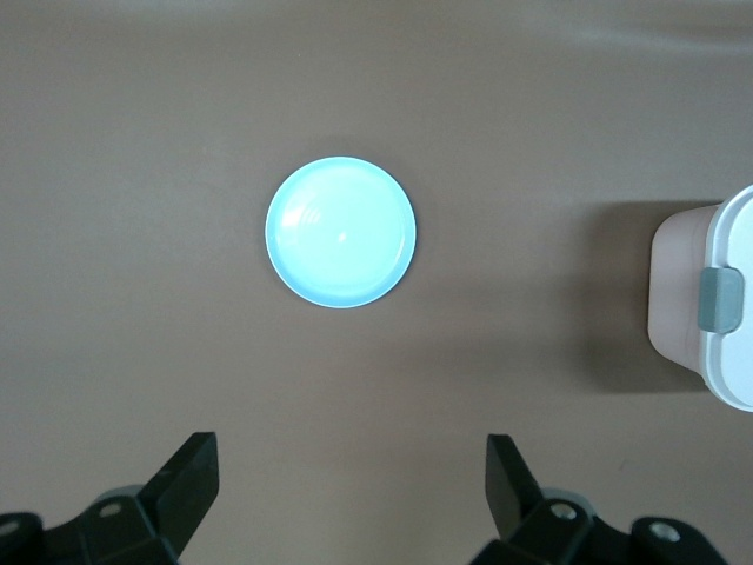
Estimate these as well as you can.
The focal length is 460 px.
is the blue plate located at (341, 220) over 0.08 meters wide
A: Yes
B: No
A
